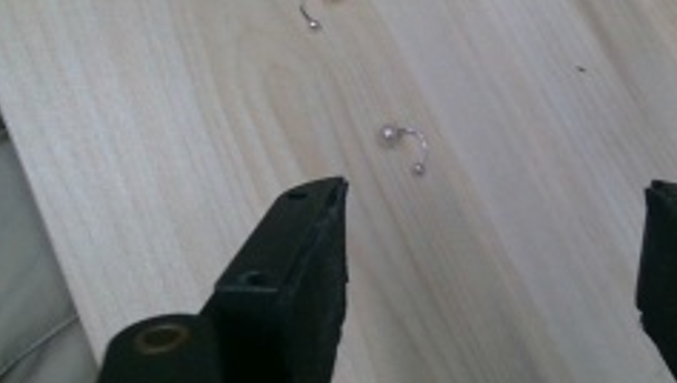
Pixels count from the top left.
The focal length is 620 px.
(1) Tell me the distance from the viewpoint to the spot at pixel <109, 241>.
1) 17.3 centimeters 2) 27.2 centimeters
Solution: 1) 17.3 centimeters
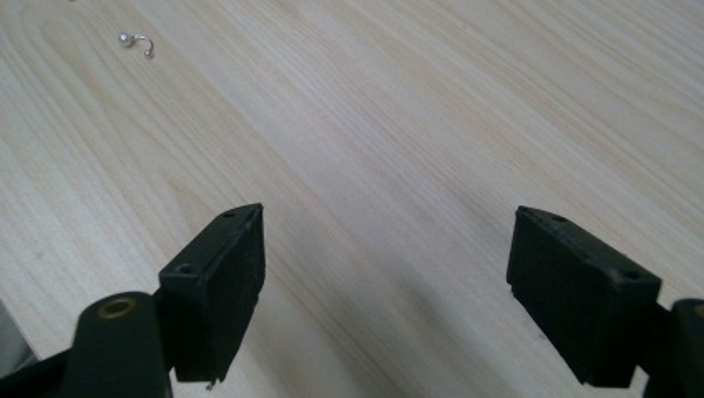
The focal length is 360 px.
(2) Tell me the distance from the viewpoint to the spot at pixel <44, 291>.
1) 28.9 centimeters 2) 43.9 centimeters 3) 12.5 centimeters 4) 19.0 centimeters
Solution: 3) 12.5 centimeters
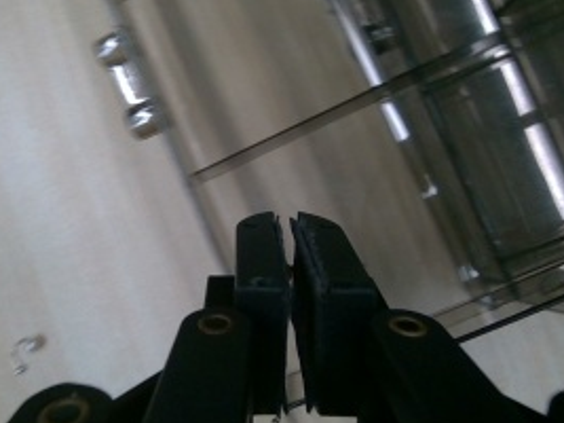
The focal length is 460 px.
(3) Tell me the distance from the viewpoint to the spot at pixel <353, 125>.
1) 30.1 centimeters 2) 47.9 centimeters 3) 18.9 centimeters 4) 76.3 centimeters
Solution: 3) 18.9 centimeters
